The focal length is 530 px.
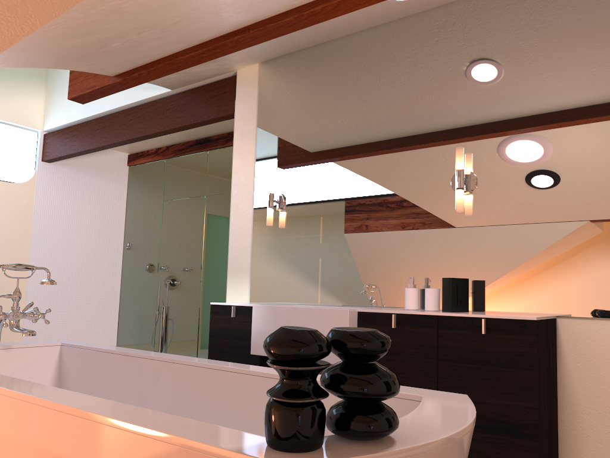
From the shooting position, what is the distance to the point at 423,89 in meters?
2.92

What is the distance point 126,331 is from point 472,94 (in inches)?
184

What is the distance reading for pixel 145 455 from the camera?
103 cm

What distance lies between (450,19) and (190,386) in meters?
2.34

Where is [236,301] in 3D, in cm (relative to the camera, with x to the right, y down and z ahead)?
(-46, 35, 359)

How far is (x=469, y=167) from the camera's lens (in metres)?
2.71

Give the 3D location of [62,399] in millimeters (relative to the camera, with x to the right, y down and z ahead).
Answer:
(-576, 356, 1256)

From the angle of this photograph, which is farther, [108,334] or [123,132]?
[108,334]

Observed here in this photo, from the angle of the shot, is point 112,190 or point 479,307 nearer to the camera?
point 479,307

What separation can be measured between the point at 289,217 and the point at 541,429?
188cm

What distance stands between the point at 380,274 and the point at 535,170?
948 mm

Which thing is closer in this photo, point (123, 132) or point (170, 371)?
point (170, 371)

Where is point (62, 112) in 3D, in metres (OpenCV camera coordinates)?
(-2.42, -1.38, 5.28)

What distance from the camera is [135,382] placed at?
2.17m

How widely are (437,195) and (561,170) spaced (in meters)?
0.60

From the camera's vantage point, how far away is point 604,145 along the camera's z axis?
2349mm

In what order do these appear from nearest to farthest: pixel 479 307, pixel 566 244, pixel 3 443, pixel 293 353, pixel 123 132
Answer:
pixel 293 353
pixel 3 443
pixel 566 244
pixel 479 307
pixel 123 132

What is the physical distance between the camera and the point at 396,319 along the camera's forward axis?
97.0 inches

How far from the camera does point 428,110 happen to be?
2887 millimetres

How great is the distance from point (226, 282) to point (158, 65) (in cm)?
275

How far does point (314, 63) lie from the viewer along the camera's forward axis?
135 inches

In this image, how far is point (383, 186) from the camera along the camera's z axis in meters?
2.99

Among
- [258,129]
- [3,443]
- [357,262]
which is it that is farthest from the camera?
[258,129]
